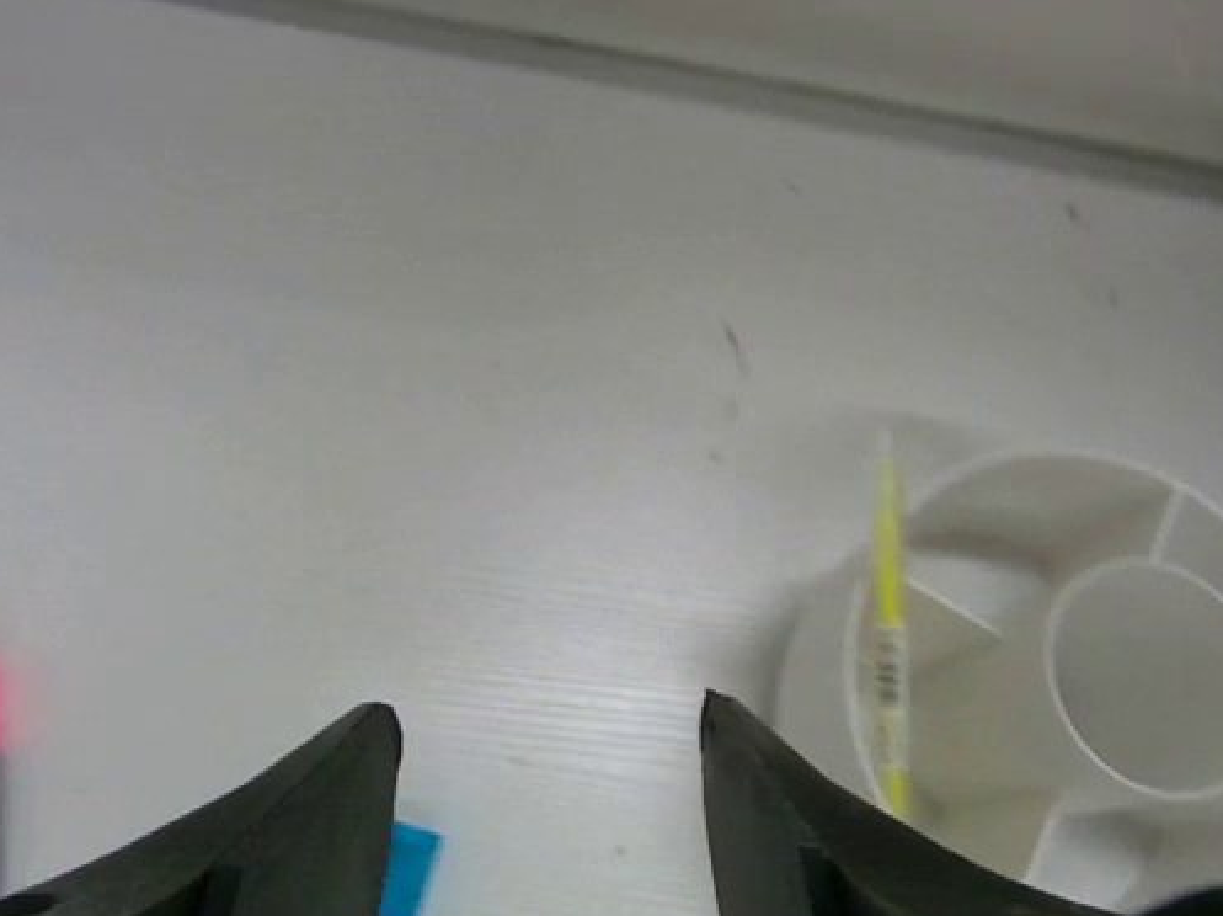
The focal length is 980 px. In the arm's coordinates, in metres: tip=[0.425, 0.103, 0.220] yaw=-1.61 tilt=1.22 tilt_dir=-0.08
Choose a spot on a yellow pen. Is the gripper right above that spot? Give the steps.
Yellow pen: at (882, 717)
Spot straight below the gripper: (507, 844)
Gap right in the picture ~ 0.099 m
Gap up in the picture ~ 0.025 m
Picture right, in the arm's axes = (cos(yaw), sin(yaw)) = (cos(-1.61), sin(-1.61)) = (-0.039, -0.999)
Picture up, in the arm's axes = (-sin(yaw), cos(yaw)) = (0.999, -0.039)
Move = gap right * picture right + gap up * picture up = 0.099 * (-0.039, -0.999) + 0.025 * (0.999, -0.039) = (0.021, -0.100) m
New position = tip + move = (0.425, 0.103) + (0.021, -0.100) = (0.446, 0.003) m
Length of the move = sqrt(0.021**2 + (-0.100)**2) = 0.102 m
Lined up (within 0.02 m)? 0.102 >= 0.02, so no
